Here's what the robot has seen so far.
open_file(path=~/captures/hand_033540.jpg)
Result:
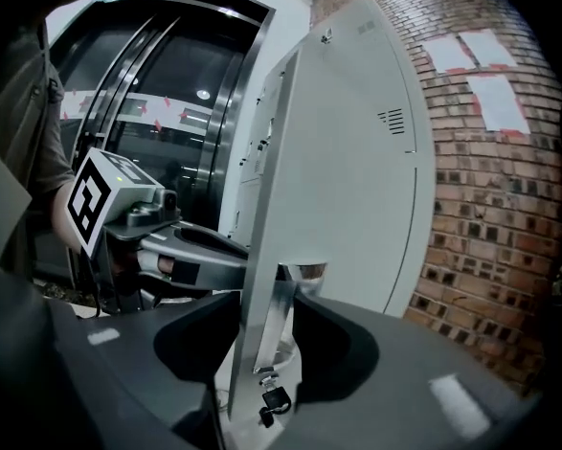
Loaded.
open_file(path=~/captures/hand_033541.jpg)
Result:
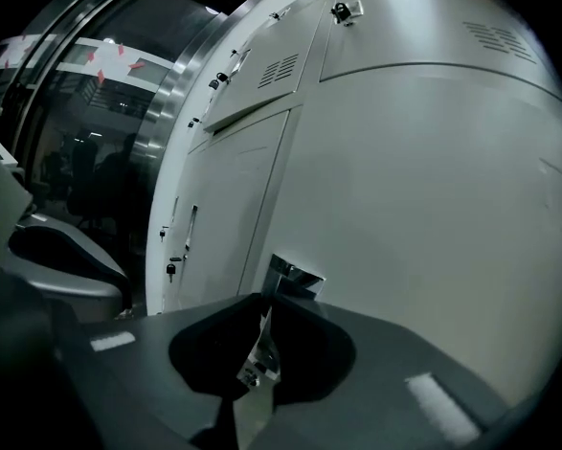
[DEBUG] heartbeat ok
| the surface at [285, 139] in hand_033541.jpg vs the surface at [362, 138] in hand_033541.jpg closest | the surface at [362, 138] in hand_033541.jpg |
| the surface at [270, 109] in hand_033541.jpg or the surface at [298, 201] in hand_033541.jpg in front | the surface at [298, 201] in hand_033541.jpg |
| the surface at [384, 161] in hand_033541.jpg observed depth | 3.1 inches |
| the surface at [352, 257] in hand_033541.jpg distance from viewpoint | 3.9 inches |
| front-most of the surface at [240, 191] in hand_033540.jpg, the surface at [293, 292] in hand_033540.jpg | the surface at [293, 292] in hand_033540.jpg |
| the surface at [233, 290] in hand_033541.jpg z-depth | 6.3 inches |
